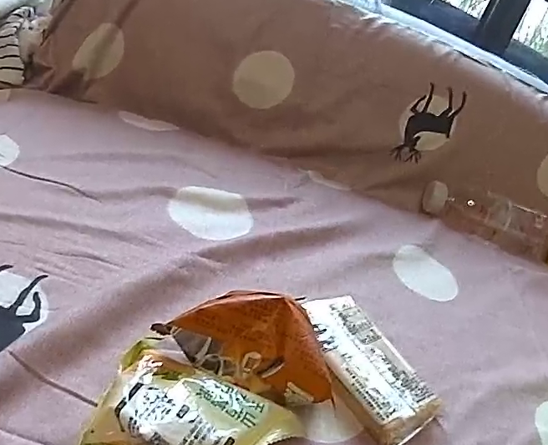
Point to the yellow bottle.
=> can't see any yellow bottle
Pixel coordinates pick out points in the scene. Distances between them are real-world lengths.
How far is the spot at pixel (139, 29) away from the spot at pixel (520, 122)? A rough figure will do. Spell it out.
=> four hundred seventy-six millimetres
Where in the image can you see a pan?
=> not in view
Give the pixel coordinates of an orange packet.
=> (268, 336)
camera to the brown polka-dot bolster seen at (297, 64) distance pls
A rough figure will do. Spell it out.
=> five hundred seventy-two millimetres
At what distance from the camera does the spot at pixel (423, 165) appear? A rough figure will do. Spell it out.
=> six hundred three millimetres
